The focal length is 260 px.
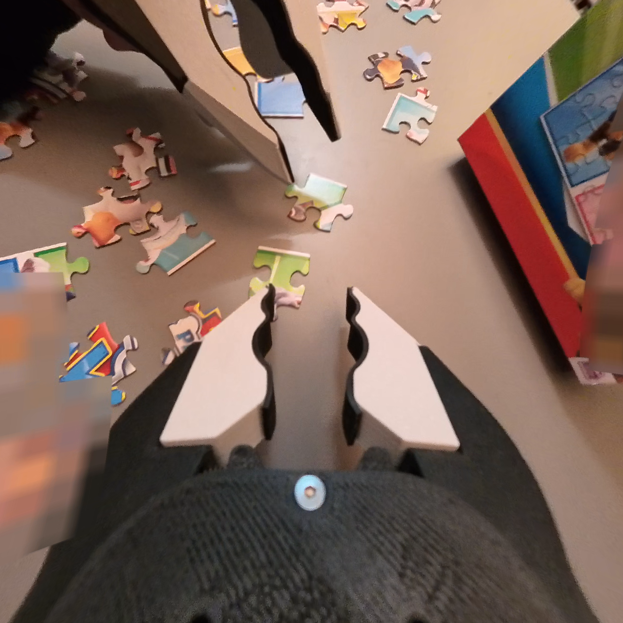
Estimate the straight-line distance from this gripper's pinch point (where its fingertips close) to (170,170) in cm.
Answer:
13.8

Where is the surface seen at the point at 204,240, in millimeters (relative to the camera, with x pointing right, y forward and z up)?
(-74, 181, 49)

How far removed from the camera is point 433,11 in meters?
0.23

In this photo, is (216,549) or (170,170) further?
(170,170)

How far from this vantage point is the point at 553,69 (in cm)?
13.8

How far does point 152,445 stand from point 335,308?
130 millimetres

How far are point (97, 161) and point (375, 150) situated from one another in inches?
8.02

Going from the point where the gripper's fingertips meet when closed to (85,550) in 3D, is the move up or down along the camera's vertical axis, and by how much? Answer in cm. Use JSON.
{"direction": "down", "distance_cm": 5.6}

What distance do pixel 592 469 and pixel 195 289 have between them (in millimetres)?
274

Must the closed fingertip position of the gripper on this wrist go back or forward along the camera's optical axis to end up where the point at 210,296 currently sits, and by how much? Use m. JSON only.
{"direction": "forward", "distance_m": 0.020}

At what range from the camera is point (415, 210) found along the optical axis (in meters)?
0.19

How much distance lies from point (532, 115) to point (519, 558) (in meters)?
0.21

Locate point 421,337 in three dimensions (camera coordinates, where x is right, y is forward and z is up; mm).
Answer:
(73, 174, -17)

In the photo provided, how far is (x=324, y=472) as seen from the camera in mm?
53

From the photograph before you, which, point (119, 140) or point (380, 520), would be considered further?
point (119, 140)

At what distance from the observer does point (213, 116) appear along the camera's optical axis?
123 millimetres

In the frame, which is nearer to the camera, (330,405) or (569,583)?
(569,583)

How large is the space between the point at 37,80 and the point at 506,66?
1.227 ft

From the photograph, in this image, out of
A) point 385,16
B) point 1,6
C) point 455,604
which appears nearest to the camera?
point 455,604

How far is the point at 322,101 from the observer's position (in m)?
0.14

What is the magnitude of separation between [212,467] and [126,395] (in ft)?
0.43

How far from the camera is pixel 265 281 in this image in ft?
0.58

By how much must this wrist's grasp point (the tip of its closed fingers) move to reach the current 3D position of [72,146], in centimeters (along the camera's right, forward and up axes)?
(-17.3, 3.6, 10.5)

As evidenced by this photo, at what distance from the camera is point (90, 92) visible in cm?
19.8

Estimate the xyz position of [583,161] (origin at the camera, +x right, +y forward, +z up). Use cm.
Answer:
(14.1, 13.5, 7.8)

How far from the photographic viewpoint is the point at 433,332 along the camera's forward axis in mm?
174

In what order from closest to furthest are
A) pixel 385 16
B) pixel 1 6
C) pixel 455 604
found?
1. pixel 455 604
2. pixel 1 6
3. pixel 385 16
